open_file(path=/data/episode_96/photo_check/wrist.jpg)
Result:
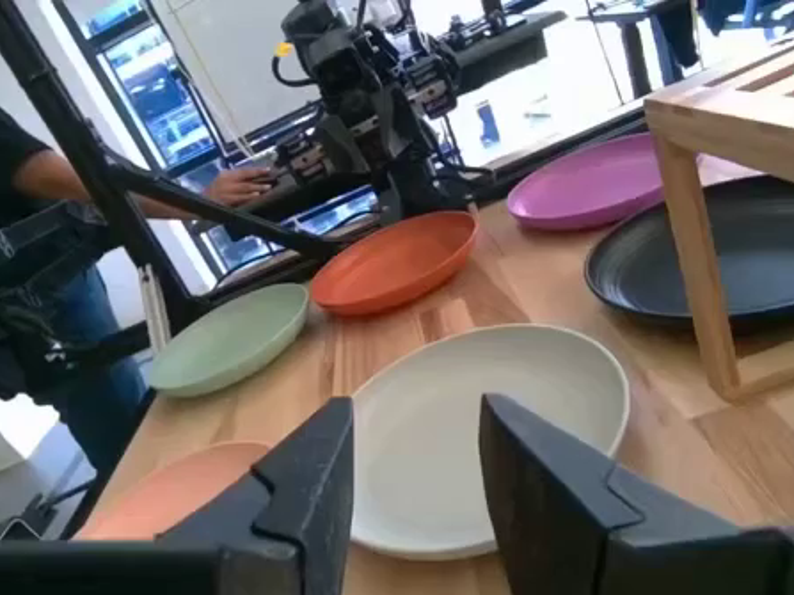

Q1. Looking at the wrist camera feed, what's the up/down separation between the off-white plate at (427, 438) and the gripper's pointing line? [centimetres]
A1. down by 15.4

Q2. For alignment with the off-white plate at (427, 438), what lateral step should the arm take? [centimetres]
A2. right by 3.3

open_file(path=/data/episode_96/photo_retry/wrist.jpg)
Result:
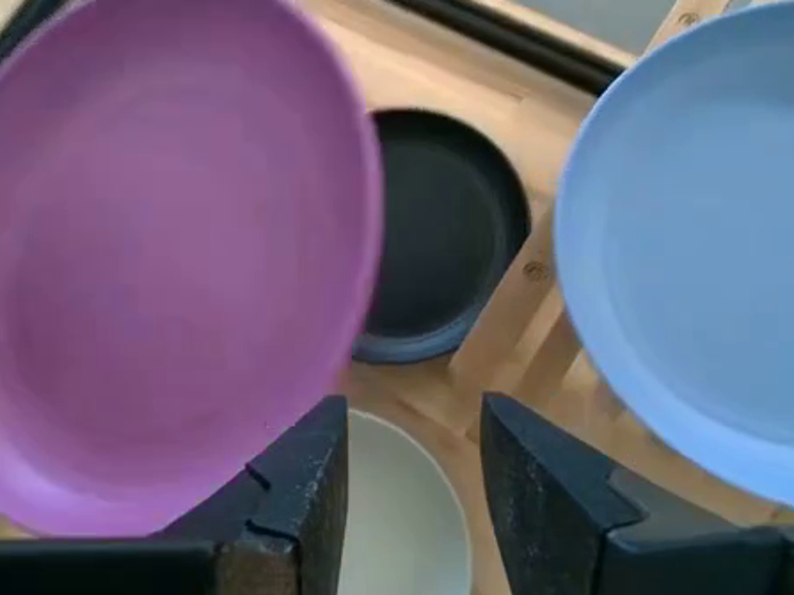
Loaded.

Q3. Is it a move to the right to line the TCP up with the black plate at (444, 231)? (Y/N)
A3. Y

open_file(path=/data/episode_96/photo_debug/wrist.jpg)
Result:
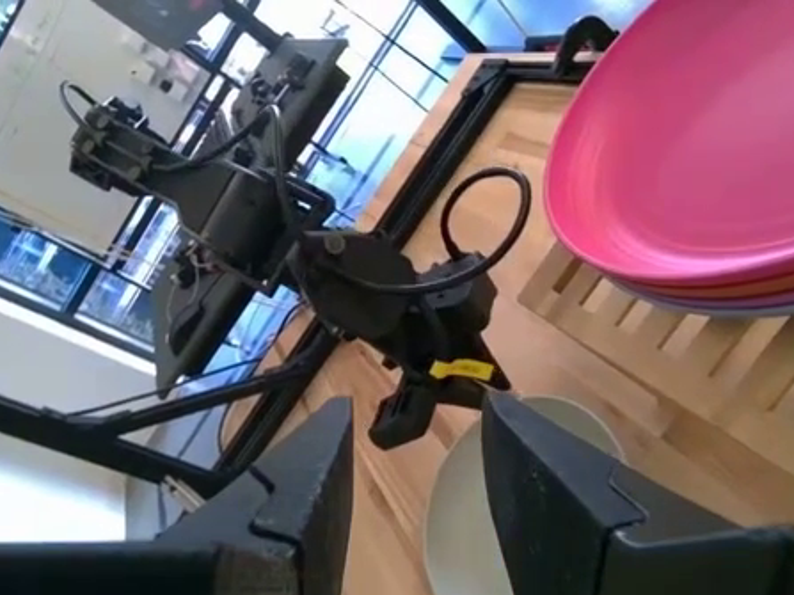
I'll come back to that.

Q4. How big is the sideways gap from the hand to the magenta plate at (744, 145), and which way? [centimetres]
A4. right by 14.6

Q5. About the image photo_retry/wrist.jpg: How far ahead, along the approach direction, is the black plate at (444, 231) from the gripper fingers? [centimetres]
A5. 33.4

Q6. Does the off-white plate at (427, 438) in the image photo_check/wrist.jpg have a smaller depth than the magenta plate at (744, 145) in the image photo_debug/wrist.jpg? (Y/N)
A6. N

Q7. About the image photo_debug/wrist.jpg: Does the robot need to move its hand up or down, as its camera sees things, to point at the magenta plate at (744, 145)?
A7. up

